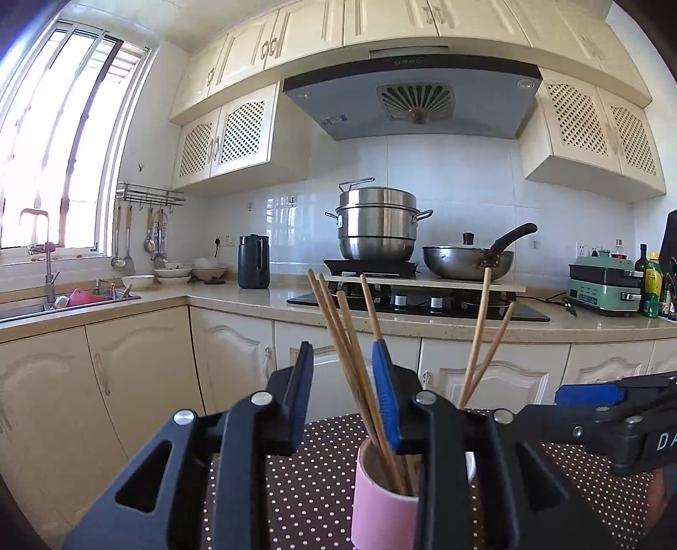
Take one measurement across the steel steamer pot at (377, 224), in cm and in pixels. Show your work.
True size ≈ 28.8 cm
Edges: (337, 206), (414, 243)
Apparent size = √((414 - 337)² + (243 - 206)²) = 85 px
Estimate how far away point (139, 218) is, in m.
1.07
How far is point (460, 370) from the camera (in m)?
0.56
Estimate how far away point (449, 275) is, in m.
0.75
